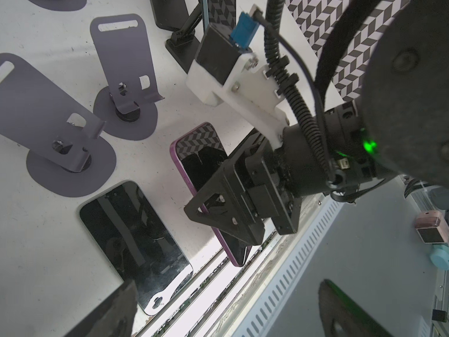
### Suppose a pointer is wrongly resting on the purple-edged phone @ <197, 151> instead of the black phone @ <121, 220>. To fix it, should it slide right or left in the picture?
left

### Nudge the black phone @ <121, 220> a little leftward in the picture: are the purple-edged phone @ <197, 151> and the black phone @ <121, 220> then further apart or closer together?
further apart

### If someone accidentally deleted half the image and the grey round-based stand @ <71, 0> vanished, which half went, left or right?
left

